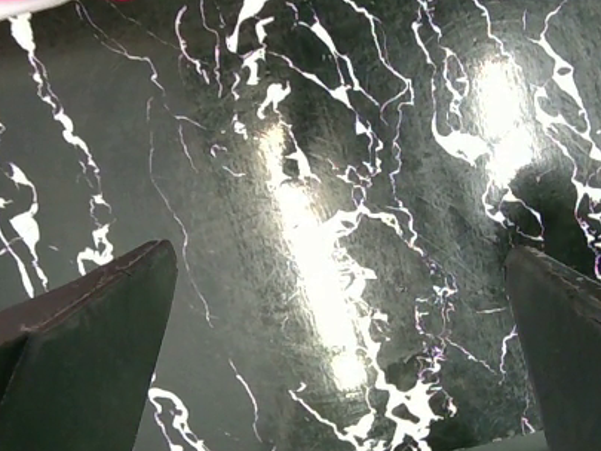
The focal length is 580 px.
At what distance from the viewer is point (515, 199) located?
304mm

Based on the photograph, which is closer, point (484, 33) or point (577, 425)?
point (577, 425)

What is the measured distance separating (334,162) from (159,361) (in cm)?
15.4

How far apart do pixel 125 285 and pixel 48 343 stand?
3.0 centimetres

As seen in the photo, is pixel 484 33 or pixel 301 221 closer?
pixel 484 33

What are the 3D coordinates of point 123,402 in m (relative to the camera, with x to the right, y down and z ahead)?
(-0.035, 0.036, 0.122)

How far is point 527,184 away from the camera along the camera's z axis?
301 mm

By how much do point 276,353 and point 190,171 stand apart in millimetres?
115

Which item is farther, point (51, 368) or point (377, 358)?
point (377, 358)

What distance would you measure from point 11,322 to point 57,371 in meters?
0.011

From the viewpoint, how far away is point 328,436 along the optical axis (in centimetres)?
34.9

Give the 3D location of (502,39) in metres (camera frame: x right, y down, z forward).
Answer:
(0.104, -0.096, 0.284)

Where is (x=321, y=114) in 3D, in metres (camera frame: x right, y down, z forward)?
(0.011, -0.058, 0.303)

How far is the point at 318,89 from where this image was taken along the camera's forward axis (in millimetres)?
300

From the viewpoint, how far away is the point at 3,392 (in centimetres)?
8.1

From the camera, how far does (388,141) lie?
30.3cm

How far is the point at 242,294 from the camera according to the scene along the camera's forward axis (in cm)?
33.2

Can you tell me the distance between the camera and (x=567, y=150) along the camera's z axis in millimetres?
294

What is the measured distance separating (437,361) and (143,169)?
0.642 feet

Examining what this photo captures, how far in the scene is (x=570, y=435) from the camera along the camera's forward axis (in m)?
0.109

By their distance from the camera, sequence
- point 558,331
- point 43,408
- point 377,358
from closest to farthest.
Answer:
point 43,408
point 558,331
point 377,358

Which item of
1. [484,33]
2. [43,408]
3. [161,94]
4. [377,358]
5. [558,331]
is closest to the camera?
[43,408]

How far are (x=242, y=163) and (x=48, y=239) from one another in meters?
0.119
